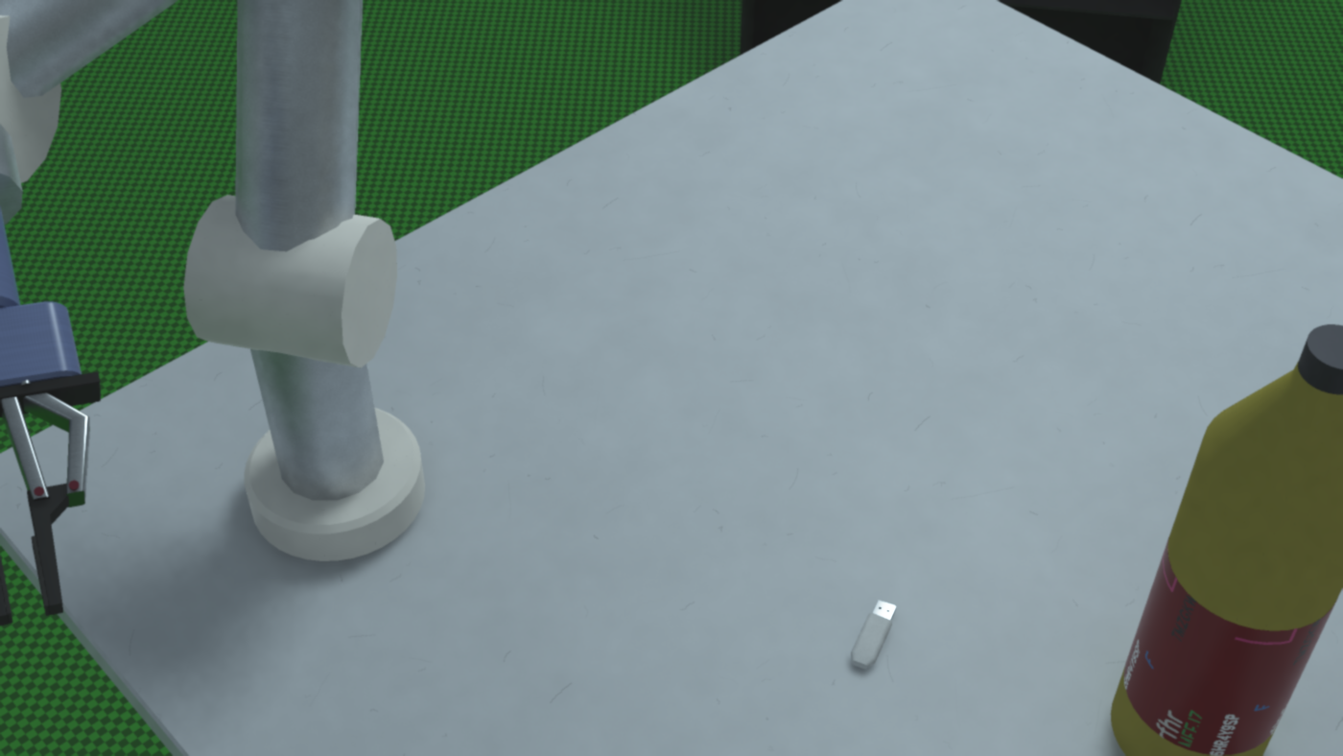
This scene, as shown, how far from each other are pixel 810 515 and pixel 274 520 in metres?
0.344

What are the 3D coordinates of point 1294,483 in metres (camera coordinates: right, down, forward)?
(0.291, 0.049, 0.770)

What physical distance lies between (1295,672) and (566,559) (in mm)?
440

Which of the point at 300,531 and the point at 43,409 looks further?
the point at 300,531

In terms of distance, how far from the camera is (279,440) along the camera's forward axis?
1.018m

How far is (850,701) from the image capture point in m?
0.981

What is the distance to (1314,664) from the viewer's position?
1002 mm

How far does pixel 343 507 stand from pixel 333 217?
0.209m

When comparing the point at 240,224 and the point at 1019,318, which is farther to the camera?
the point at 1019,318

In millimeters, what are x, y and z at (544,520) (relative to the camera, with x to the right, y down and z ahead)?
(-83, 93, 1079)

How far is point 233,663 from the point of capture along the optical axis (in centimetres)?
99.9

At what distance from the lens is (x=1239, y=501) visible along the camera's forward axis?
78.5 centimetres

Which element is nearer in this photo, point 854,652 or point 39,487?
point 39,487

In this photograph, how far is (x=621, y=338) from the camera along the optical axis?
120.2 cm

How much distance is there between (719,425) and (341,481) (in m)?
0.265

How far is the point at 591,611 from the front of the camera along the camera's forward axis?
102.7 centimetres

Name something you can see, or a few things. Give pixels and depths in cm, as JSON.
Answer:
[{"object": "bottle", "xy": [1243, 571], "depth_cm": 80.7}]

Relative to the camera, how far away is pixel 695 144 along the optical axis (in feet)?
4.485
